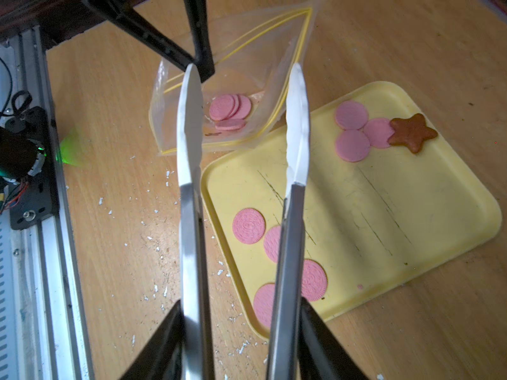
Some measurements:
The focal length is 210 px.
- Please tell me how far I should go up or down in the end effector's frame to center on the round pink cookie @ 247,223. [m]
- Go 0.074 meters down.
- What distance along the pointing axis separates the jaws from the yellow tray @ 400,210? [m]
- Close to 0.157 meters.
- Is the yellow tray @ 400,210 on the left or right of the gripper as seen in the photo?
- For the yellow tray @ 400,210, it's right.
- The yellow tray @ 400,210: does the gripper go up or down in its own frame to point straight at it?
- It's down in the gripper's frame.
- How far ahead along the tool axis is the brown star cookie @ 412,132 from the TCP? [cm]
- About 20.8 centimeters, forward only.
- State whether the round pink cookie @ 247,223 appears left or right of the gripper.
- That's right.
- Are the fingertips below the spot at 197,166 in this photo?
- Yes.
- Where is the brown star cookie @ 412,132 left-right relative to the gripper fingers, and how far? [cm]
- About 22.0 centimeters to the right.
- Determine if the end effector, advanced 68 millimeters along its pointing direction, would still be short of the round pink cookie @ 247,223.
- Yes
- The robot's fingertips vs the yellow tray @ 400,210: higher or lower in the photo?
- The robot's fingertips are lower in the photo.
